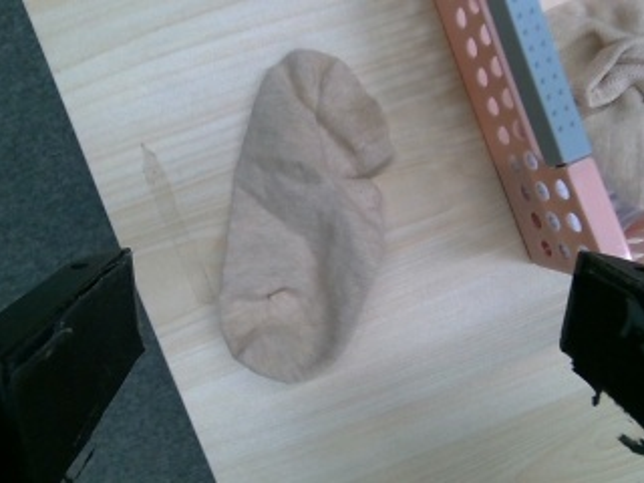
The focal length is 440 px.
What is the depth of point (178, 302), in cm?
23.4
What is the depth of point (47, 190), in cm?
84.9
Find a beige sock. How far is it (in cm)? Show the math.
Pixel: (304, 236)
Opposite edges: (288, 381), (327, 58)
Apparent size = sqrt((327 - 288)^2 + (381 - 58)^2) = 325 px
Physical size ≈ 17.5 cm
Distance from the camera = focal length * physical size / apparent size = 440 * 17.5 / 325 = 23.7 cm
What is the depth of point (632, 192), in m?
0.20
